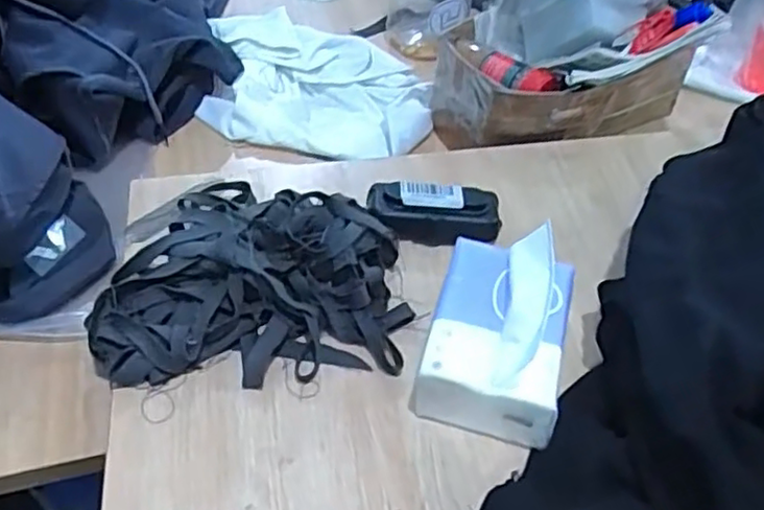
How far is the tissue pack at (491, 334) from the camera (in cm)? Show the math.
Edge pixels: (547, 221), (485, 436)
True size parallel to the image plane ≈ 15.0 cm
Size in the image = √((547 − 485)² + (436 − 221)²) = 224 px
Focal length ≈ 700 px
Depth = focal length × true size ÷ size in the image = 700 × 15.0 ÷ 224 = 46.9 cm
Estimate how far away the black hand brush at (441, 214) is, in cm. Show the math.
Edge pixels: (366, 208), (501, 222)
True size parallel to the image plane ≈ 11.0 cm
Size in the image = √((501 − 366)² + (222 − 208)²) = 136 px
Depth = focal length × true size ÷ size in the image = 700 × 11.0 ÷ 136 = 56.6 cm
